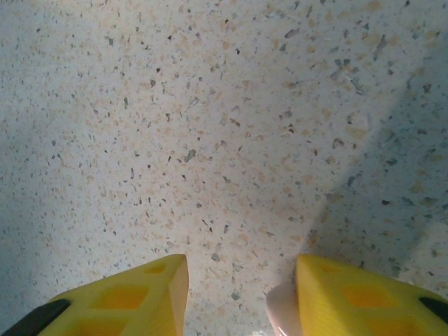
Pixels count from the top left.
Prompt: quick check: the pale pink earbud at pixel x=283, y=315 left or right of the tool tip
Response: right

